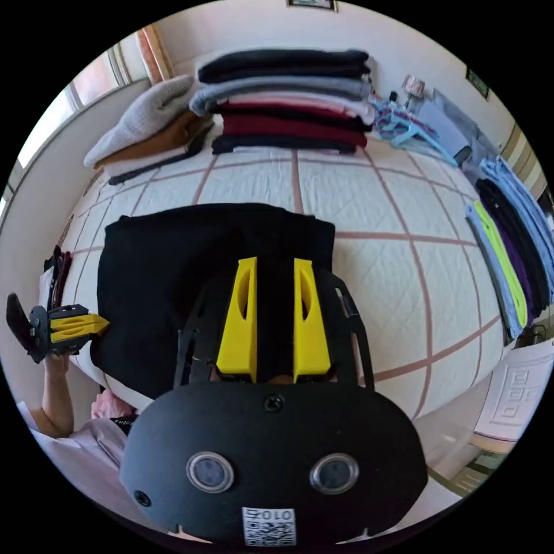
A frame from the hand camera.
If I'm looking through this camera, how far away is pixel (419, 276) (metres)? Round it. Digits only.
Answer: 0.20
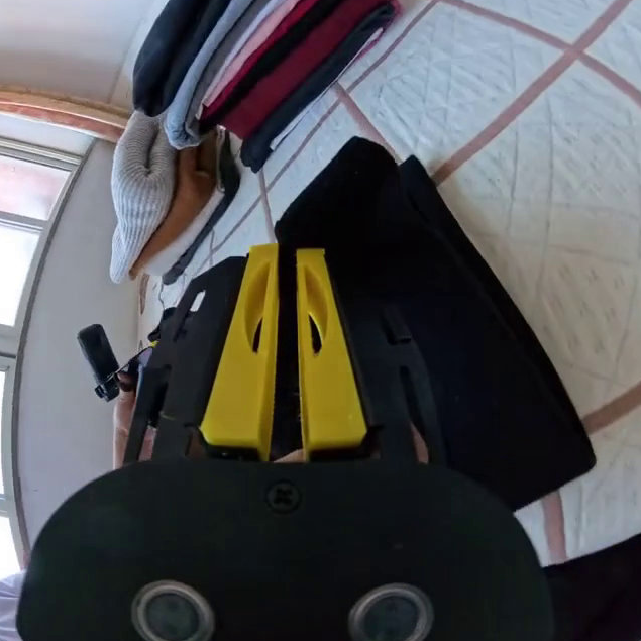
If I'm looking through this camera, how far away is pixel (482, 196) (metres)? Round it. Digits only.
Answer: 0.18
